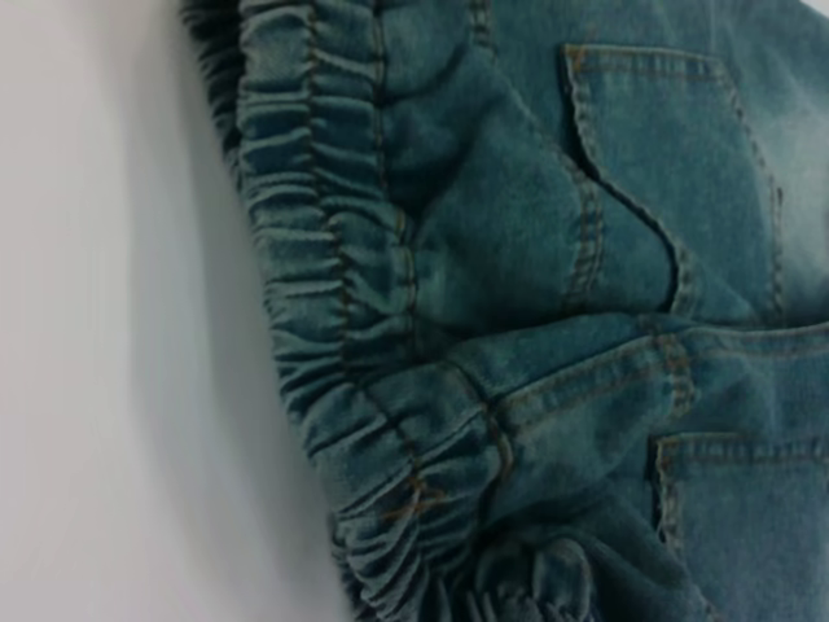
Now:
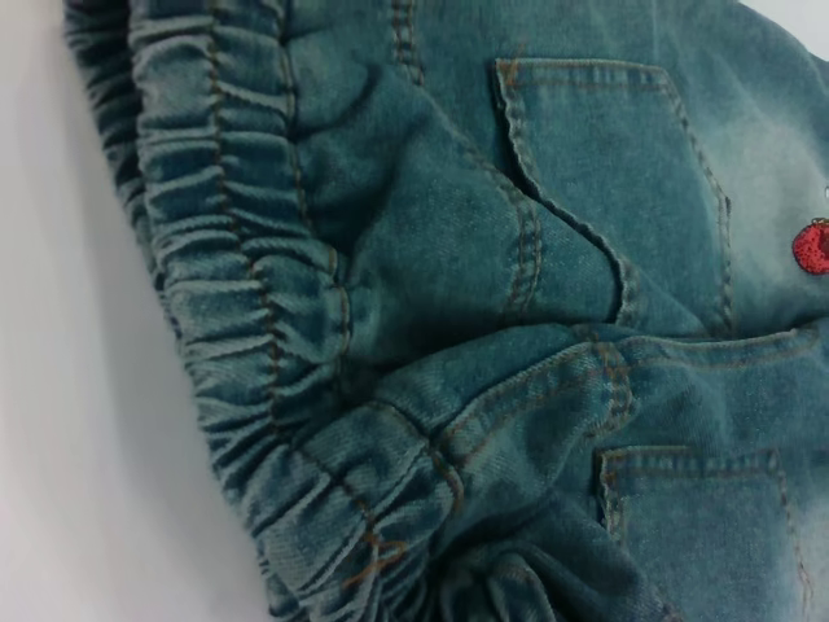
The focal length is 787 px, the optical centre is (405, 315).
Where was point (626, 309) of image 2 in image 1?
[682, 290]
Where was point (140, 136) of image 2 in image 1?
[240, 97]
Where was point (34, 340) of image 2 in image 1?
[144, 279]
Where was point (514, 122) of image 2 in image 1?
[580, 105]
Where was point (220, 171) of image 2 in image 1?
[308, 132]
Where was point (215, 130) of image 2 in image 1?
[307, 94]
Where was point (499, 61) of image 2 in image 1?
[568, 46]
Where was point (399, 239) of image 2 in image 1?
[469, 209]
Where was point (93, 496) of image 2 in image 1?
[190, 422]
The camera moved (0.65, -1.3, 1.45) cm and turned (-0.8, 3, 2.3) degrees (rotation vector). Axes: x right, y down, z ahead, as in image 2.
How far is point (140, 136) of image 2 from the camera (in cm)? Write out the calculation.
Match in image 1: (240, 97)
Lens distortion: small
Without the rotation = (240, 97) rotated by (0.8, -3, -2.3) degrees = (187, 90)
Shift in x = 187 - 140 = 47 px
Pixels from centre = 187 - 405 = -218 px
Depth = (focal length · move right - pixels from centre · move ahead) / shift = (787 · 0.65 - (-218) · 1.45) / 47 = (511.55 - (-316.1)) / 47 = 827.65 / 47 = 17.6 cm
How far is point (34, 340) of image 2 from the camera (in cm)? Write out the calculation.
Match in image 1: (144, 279)
Lens distortion: small
Without the rotation = (144, 279) rotated by (0.8, -3, -2.3) degrees = (96, 279)
Shift in x = 96 - 34 = 62 px
Pixels from centre = 96 - 405 = -309 px
Depth = (focal length · move right - pixels from centre · move ahead) / shift = (787 · 0.65 - (-309) · 1.45) / 62 = (511.55 - (-448.05)) / 62 = 959.6 / 62 = 15.5 cm
